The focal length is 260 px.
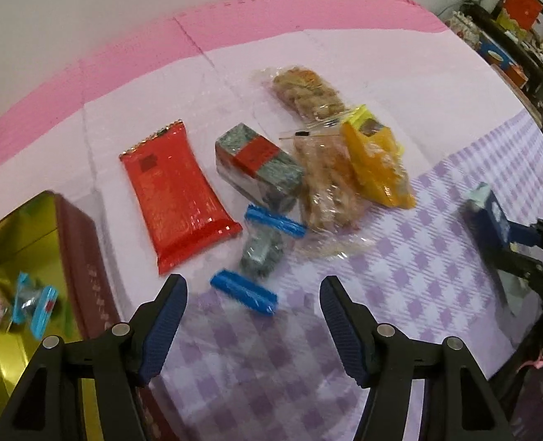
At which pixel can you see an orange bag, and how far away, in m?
[375,163], 0.159 m

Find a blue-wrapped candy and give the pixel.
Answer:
[34, 303]

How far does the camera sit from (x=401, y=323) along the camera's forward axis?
0.154 m

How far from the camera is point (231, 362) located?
140 millimetres

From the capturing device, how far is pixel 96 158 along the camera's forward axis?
0.615ft

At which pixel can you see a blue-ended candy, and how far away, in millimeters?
[262,255], 157 millimeters

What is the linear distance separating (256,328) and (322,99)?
0.604 feet

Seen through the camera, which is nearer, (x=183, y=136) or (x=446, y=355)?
(x=446, y=355)

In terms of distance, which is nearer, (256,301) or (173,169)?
(256,301)

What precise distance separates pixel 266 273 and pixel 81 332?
117 millimetres

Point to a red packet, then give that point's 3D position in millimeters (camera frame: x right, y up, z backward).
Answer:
(177, 193), at (-65, 19, -168)

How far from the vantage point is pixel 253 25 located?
0.279 metres

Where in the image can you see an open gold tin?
(23, 230)

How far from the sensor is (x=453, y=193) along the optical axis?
0.197 meters

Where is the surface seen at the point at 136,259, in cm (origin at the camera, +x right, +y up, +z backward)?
(-9.4, -2.8, -15.9)

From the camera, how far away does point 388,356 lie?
0.063 metres

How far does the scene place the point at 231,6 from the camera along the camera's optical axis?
0.302 metres

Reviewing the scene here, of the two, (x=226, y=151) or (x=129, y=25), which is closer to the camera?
(x=226, y=151)

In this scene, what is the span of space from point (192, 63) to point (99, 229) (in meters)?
0.205

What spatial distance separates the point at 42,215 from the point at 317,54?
0.328 meters

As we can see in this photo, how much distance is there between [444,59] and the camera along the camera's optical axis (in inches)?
12.08

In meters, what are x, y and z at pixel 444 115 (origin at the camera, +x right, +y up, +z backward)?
(0.213, 0.124, -0.239)
